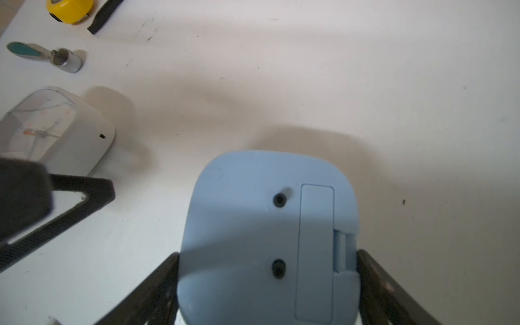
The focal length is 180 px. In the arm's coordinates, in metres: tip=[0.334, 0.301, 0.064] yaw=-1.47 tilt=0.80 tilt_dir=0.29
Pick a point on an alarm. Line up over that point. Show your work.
Alarm: pixel (267, 202)
Spot straight below the gripper: (265, 262)
Error right in the image: about 0.005 m
Error up in the image: about 0.027 m
Image right, in the arm's axes = (cos(yaw), sin(yaw)) = (cos(-1.47), sin(-1.47)) = (0.101, -0.995)
Image up, in the arm's axes = (-sin(yaw), cos(yaw)) = (0.995, 0.101)
Move = error right * image right + error up * image up = 0.005 * (0.101, -0.995) + 0.027 * (0.995, 0.101) = (0.027, -0.002) m
New position = tip + move = (0.334, 0.301) + (0.027, -0.002) = (0.361, 0.299) m
Length of the move = sqrt(0.027^2 + (-0.002)^2) = 0.027 m
Lined up already (within 0.02 m)? 0.027 >= 0.02, so no
